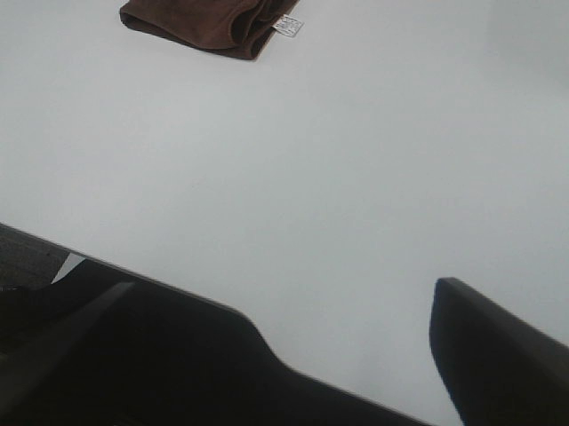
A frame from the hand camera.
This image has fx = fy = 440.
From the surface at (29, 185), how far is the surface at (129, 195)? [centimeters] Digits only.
9.4
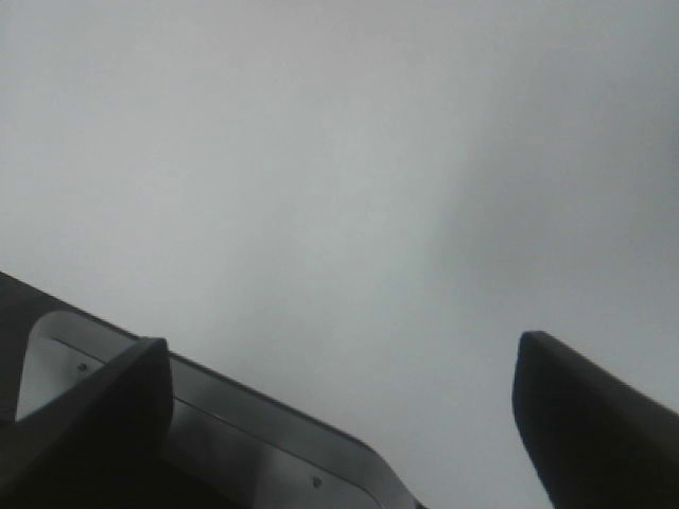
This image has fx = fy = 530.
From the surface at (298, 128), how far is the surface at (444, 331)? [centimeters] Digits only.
13.0
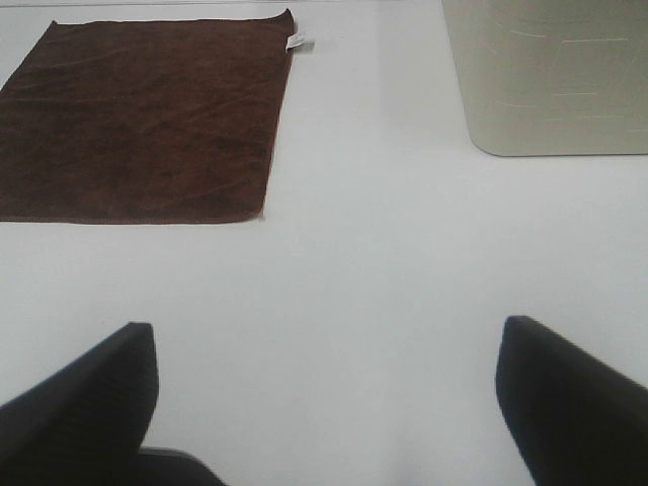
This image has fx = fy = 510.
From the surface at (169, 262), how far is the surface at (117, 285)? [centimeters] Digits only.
4.3
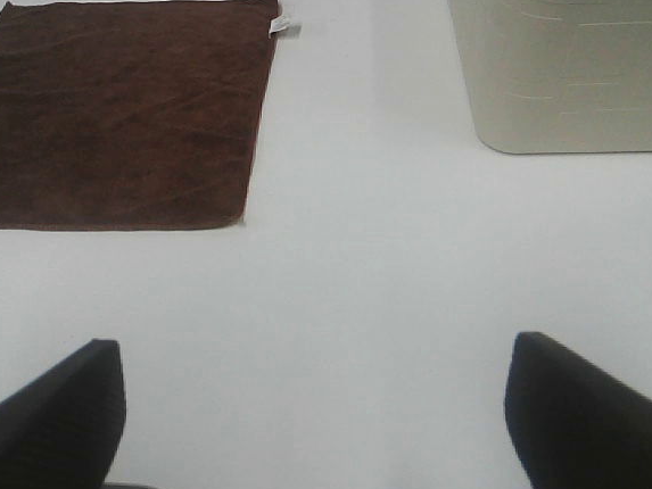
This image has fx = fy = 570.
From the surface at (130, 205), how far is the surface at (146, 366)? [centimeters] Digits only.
14.2
